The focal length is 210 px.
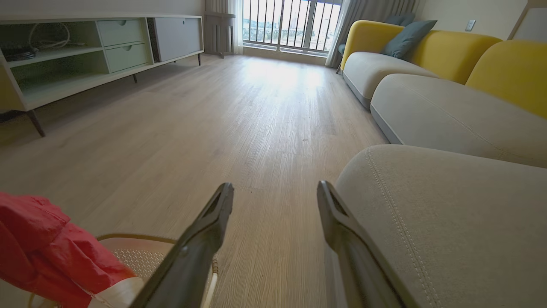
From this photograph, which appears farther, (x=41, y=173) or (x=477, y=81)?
(x=477, y=81)

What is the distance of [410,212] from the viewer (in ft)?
1.00

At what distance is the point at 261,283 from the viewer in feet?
1.77

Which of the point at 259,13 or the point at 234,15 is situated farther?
the point at 259,13

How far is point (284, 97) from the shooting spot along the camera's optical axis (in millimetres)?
1840

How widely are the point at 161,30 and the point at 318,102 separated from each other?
1384 mm

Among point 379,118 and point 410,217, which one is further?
point 379,118

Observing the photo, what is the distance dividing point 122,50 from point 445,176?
68.94 inches

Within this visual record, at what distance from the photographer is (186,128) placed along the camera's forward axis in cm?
120.7

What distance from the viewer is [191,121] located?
4.197 ft

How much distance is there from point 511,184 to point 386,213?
229mm

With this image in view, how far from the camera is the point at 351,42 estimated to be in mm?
2537

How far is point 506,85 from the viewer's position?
1.12 metres

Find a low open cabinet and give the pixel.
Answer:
[85, 55]

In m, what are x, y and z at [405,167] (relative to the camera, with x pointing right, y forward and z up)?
(0.247, 0.391, -0.026)

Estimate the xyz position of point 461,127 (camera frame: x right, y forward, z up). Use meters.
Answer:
(0.651, 0.710, 0.090)

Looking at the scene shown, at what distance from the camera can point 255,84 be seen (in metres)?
2.11

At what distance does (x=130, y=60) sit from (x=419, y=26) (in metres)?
2.55
